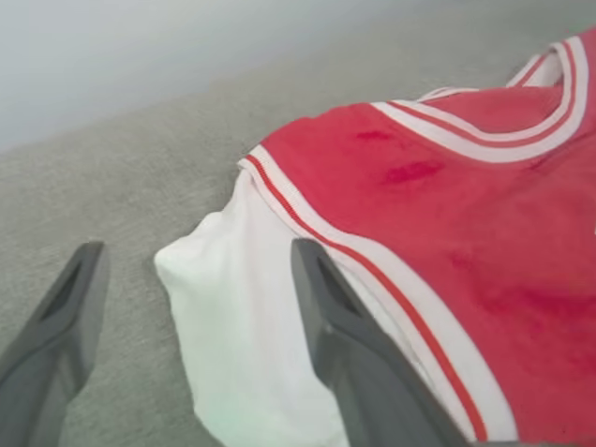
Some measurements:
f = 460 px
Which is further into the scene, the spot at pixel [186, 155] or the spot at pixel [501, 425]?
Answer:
The spot at pixel [186, 155].
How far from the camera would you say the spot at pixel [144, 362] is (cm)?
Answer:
16.9 centimetres.
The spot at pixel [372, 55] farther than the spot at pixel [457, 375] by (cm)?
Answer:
16.1 centimetres.
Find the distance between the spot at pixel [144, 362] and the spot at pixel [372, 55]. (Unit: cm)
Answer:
25.3 centimetres.
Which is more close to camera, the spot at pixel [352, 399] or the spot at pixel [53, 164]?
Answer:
The spot at pixel [352, 399].
